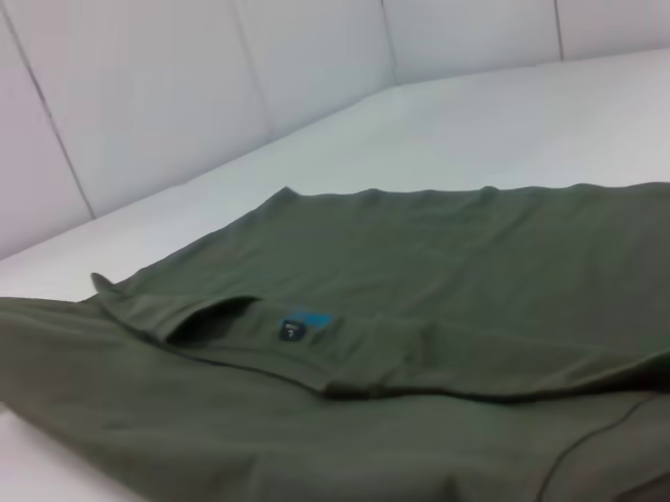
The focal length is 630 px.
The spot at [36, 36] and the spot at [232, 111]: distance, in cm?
34.6 cm
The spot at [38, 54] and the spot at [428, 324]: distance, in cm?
77.3 cm
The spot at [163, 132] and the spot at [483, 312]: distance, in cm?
80.3 cm
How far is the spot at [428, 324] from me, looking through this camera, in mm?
398 mm
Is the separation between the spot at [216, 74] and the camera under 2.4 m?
Yes
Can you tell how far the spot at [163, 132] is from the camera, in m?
1.058 m
